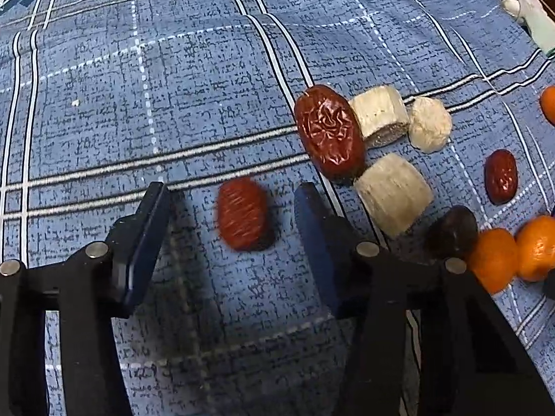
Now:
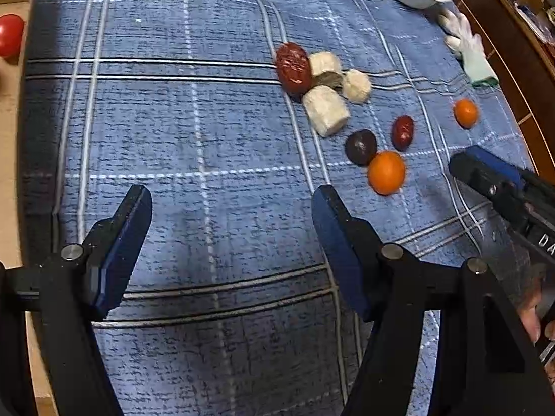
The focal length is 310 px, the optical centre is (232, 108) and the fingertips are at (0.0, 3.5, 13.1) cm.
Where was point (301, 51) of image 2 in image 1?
[336, 101]
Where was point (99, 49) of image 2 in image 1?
[26, 165]
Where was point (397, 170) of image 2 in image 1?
[509, 257]
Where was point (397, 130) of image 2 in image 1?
[496, 180]
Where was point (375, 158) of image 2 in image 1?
[479, 246]
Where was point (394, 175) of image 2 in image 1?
[506, 266]
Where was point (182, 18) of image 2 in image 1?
[138, 82]
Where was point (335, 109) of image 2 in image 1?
[412, 199]
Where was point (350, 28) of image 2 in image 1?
[396, 25]
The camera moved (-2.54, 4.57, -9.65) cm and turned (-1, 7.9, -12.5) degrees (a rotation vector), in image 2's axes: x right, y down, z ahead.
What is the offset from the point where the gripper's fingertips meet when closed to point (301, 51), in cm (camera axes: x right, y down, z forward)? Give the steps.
In image 1: (336, 101)
Lens distortion: small
Without the rotation = (336, 101) rotated by (1, -7.9, 12.5) degrees = (290, 113)
Shift in y = 113 - 51 = 62 px
Pixels from centre = 113 - 108 = 5 px
Depth = (focal length * move down - pixels from centre * move ahead) / shift = (310 * 4.57 - 5 * (-9.65)) / 62 = (1416.7 - (-48.25)) / 62 = 1464.95 / 62 = 23.6 cm
Right of the camera ≈ 5.4 cm
Down from the camera ≈ -4.5 cm
From the fingertips = (right, down, depth) - fingertips = (5.4, -4.5, 23.6) - (0.0, 3.5, 13.1) = (5.4, -8.0, 10.5) cm
Would the fingertips close on that exact spot? no
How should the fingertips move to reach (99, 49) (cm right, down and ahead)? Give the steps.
In image 1: (26, 165)
Lens distortion: too large to triangulate
Depth by eye ≈ 21.1 cm
Right of the camera ≈ -9.9 cm
Down from the camera ≈ -4.4 cm
From the fingertips = (right, down, depth) - fingertips = (-9.9, -4.4, 21.1) - (0.0, 3.5, 13.1) = (-9.9, -7.9, 8.0) cm
Would the fingertips close on that exact spot? no
